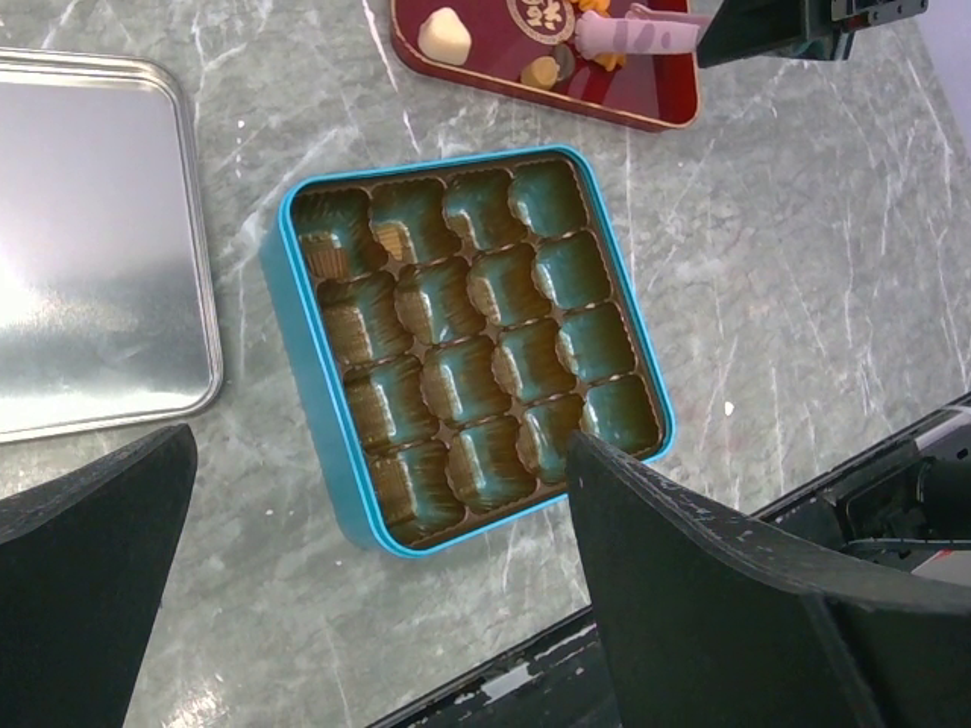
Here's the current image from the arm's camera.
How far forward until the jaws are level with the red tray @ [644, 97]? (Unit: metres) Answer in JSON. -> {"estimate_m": 0.378}
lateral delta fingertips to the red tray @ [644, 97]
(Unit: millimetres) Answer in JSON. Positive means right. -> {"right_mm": 180}
